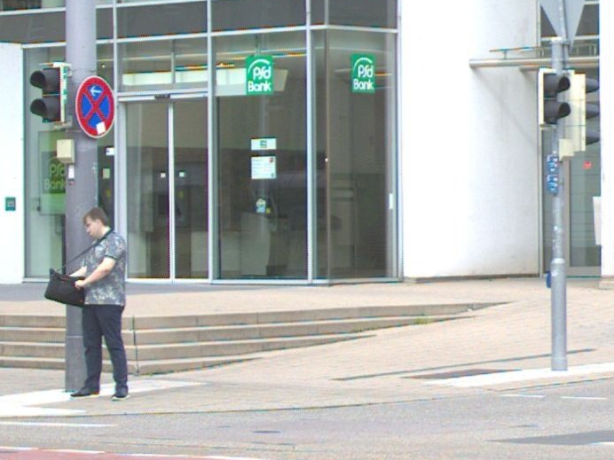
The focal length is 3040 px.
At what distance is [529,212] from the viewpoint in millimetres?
43927

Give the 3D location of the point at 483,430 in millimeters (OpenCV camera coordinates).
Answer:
(1414, 1595, 24349)

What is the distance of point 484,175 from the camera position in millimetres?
43138

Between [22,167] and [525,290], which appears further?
[22,167]

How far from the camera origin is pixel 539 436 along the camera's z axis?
23.4 m

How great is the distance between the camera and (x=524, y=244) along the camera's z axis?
43.8 m

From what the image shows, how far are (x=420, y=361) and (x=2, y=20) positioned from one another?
1518 cm

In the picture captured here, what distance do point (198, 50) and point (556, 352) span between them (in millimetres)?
11395

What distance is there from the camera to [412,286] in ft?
136

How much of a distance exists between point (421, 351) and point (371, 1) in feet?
29.9

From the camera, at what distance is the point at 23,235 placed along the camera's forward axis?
147ft

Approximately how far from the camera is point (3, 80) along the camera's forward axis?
46.2m

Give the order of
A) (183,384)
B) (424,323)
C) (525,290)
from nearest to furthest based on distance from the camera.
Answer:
(183,384) → (424,323) → (525,290)

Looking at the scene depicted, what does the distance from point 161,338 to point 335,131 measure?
9.43m

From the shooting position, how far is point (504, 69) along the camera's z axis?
1712 inches

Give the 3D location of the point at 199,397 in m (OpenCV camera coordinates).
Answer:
(-1.03, 1.60, 29.19)

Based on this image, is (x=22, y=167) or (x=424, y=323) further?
(x=22, y=167)

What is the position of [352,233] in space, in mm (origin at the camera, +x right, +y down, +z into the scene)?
(625, 46, 41225)

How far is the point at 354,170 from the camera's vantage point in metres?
41.3

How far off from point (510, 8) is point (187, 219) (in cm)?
684

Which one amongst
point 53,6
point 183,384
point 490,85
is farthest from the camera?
point 53,6

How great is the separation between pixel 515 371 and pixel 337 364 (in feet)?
6.73

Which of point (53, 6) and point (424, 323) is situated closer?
point (424, 323)
